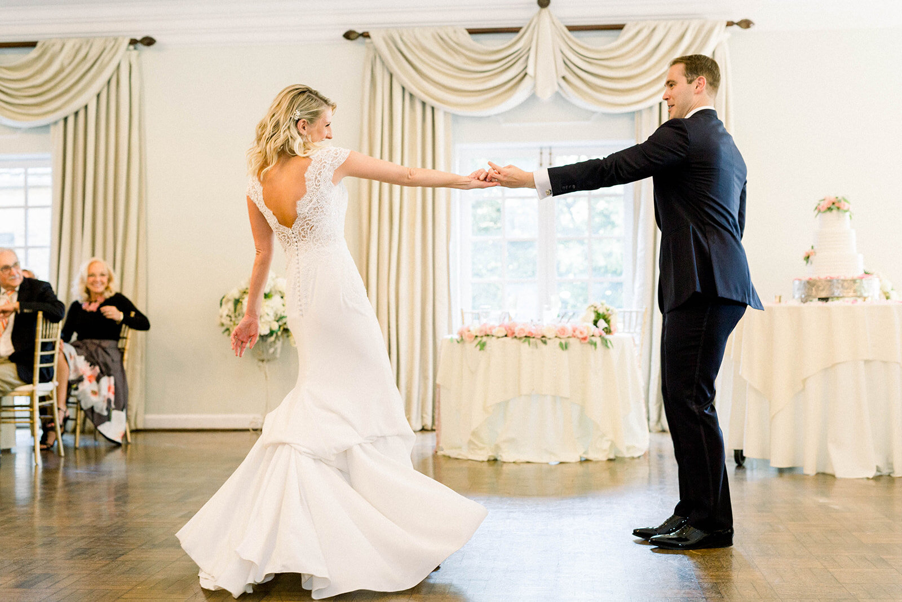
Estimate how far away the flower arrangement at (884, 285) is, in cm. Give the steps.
Opposite edges: (864, 269), (898, 299)
Actual size ≈ 32.3 cm
Apparent size = √((898 − 864)² + (299 − 269)²) = 45 px
Focal length ≈ 770 px
Distance = focal length × actual size / apparent size = 770 × 32.3 / 45 = 552.7 cm
